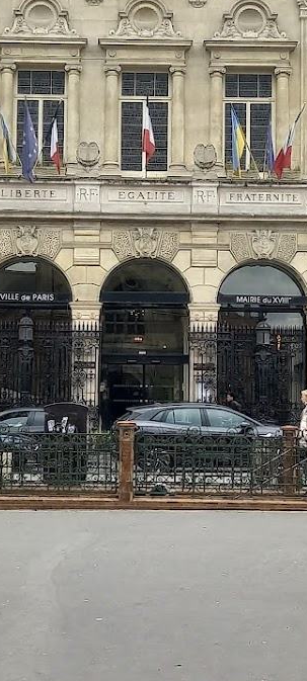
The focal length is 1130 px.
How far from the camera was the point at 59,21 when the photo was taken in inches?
1350

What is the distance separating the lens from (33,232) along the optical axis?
33.3m

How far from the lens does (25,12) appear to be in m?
34.4

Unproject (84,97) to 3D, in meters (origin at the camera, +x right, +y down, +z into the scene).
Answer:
(-2.11, -7.45, 34.28)

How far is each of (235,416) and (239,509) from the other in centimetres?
453

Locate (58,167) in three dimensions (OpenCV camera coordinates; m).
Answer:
(-2.78, -5.06, 32.73)

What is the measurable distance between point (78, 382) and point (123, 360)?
227cm

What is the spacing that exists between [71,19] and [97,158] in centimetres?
452

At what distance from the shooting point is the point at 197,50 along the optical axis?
113 ft

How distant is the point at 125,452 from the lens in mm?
17070

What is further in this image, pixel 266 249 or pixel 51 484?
pixel 266 249

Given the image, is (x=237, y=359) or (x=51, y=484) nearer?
(x=51, y=484)

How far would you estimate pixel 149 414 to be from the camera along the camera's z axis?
21491mm

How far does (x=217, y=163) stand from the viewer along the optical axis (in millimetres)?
33955

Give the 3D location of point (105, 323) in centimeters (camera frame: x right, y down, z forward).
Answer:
(-145, -53, 3423)

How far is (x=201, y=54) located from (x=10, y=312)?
9890 mm

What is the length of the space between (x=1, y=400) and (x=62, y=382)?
1.84 meters

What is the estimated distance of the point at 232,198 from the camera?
3357 centimetres

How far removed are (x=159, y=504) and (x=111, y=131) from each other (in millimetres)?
19448

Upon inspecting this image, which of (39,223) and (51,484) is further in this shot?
(39,223)

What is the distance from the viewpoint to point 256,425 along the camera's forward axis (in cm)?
2152
